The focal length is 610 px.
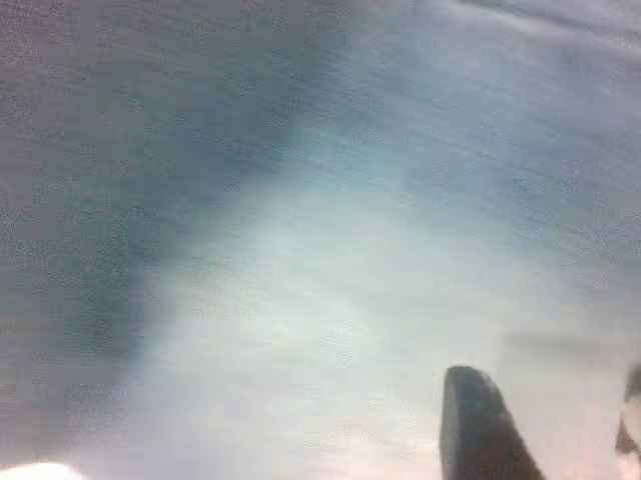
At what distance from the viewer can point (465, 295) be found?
168 mm

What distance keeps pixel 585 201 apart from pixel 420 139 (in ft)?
0.152

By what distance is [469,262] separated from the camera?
16.7 centimetres

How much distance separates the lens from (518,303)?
16.0 centimetres

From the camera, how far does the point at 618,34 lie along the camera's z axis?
0.470ft

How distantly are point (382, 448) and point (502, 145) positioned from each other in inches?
3.75

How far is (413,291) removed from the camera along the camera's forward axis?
0.176 m

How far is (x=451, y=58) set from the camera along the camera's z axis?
16.4cm

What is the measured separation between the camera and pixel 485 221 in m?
0.164

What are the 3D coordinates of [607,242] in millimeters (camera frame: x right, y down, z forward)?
(70, -1, 148)

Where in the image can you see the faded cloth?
(300,300)

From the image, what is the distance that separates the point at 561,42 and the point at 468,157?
3.5 cm

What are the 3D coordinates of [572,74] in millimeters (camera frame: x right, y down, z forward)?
(62, -42, 149)

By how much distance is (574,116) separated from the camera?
0.150m

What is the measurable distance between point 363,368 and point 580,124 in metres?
0.091
